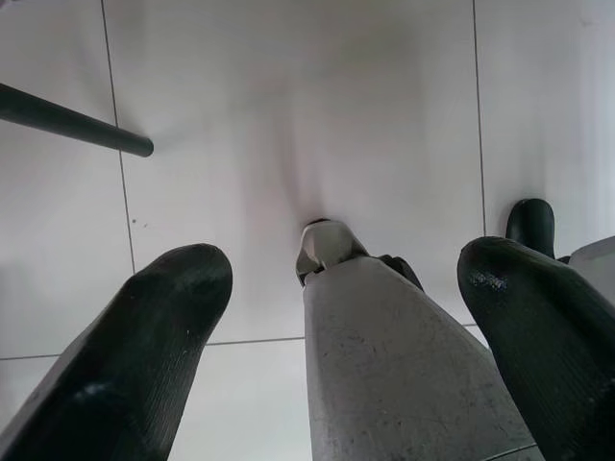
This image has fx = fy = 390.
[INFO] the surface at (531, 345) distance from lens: 7.4 cm
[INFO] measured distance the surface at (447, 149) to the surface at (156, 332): 60.5 cm
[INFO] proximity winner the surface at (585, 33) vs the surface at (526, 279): the surface at (526, 279)
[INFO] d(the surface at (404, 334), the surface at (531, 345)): 6.1 cm
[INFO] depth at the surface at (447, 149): 60.4 cm
